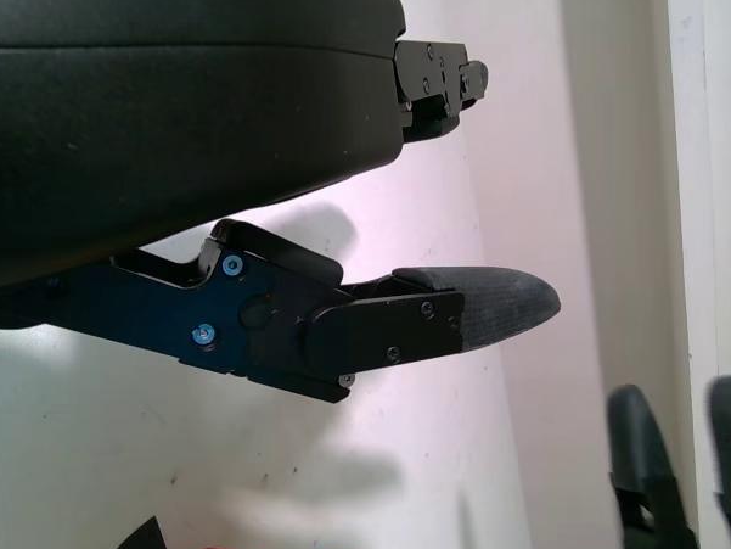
Camera-to-spot at pixel (x=496, y=203) range?
A) 50.4 cm
B) 31.6 cm
C) 19.8 cm
A
Determine whether the spot at pixel (x=594, y=216) is positioned at a distance of less than 30 cm from the camera.
A) Yes
B) No
B
Estimate the camera's range to the spot at pixel (x=54, y=477).
A) 9.3 cm
B) 15.2 cm
B
